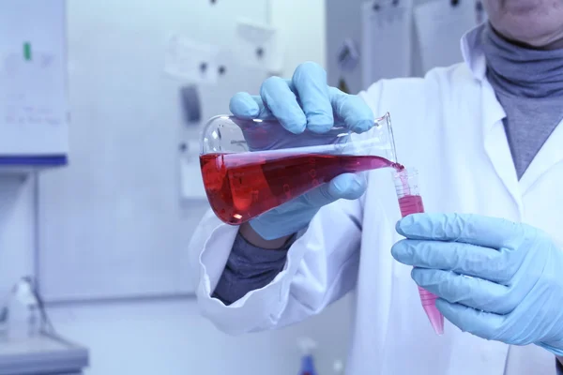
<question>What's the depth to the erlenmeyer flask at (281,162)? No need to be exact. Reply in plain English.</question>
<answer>72 cm or so.</answer>
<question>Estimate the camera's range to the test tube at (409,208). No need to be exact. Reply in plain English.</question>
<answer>The test tube at (409,208) sits about 73 cm away.</answer>
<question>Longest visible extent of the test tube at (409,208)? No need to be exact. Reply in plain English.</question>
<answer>I'd put the test tube at (409,208) at 12 cm.</answer>
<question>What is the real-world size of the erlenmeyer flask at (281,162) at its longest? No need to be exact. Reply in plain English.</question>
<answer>close to 14 cm</answer>
